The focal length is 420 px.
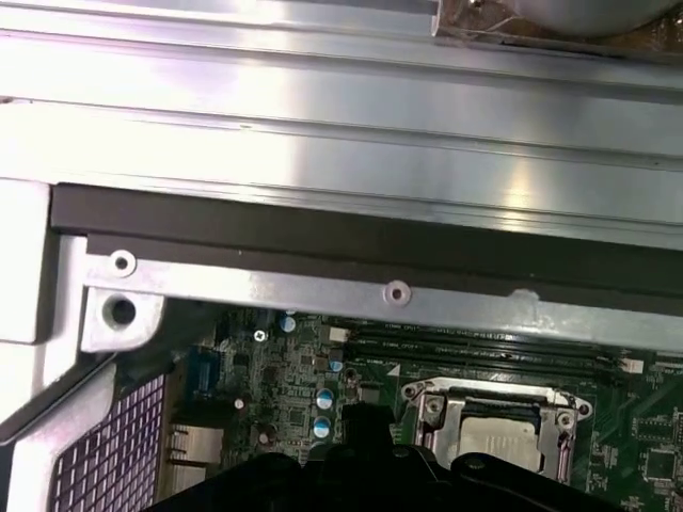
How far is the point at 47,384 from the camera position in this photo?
0.080m

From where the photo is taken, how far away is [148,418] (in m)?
0.179

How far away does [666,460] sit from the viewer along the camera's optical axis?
0.751 ft

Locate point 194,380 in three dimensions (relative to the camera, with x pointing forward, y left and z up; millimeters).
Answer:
(218, 76, -62)

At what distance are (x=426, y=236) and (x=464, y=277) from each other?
1.0 centimetres

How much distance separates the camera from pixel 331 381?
22.9cm

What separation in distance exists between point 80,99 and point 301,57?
5.08 inches

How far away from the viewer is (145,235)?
0.252 feet

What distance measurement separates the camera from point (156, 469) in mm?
192

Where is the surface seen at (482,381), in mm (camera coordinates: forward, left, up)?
(227, -76, -65)

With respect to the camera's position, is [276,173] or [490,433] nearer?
[490,433]

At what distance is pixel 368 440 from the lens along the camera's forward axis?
126 mm

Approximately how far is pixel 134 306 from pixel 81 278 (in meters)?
0.011

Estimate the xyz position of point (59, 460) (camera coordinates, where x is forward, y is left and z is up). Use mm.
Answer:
(94, 63, -45)

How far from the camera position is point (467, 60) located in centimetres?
25.3

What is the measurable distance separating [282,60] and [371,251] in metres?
0.217

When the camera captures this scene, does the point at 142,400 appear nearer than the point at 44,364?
No

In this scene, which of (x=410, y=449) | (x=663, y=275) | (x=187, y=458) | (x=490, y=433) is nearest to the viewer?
(x=663, y=275)

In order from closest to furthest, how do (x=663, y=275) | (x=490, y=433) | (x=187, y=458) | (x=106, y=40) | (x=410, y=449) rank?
(x=663, y=275) → (x=410, y=449) → (x=187, y=458) → (x=490, y=433) → (x=106, y=40)

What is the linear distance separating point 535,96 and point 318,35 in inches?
5.37

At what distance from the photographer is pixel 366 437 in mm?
128

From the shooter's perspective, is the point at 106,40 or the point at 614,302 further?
the point at 106,40

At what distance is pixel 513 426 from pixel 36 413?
0.694 feet
